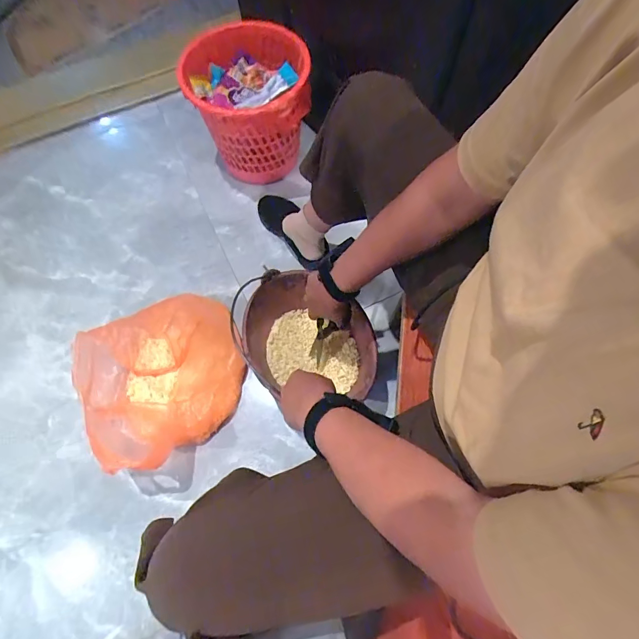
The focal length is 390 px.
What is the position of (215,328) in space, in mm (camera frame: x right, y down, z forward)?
(-188, 16, 704)

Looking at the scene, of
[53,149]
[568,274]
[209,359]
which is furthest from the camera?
[53,149]

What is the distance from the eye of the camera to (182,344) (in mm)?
681

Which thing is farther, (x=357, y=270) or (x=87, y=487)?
(x=87, y=487)

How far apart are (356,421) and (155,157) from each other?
93.3 cm

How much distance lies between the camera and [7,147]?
1048mm

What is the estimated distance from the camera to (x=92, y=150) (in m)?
1.025

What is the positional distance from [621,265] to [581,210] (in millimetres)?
50

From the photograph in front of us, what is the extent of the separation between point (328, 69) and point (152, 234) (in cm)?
52.7

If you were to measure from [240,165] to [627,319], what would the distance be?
910 mm

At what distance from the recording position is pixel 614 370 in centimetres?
17.2

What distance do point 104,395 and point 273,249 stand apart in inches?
19.21

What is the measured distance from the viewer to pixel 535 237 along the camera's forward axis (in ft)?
0.873

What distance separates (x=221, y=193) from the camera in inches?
39.49

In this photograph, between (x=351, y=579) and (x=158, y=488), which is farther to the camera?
(x=158, y=488)

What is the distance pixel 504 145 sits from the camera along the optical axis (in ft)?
1.086

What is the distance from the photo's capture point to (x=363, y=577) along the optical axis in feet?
1.058

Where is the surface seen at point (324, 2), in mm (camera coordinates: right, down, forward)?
(8, -551, 678)

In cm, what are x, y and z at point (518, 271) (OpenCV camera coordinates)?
(13.8, -3.3, 27.1)

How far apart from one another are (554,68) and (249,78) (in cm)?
78.2

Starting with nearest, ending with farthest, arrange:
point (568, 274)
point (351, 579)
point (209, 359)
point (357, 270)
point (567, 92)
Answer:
point (568, 274) < point (567, 92) < point (351, 579) < point (357, 270) < point (209, 359)

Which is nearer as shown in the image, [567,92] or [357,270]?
[567,92]

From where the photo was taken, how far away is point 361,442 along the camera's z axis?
1.175 ft
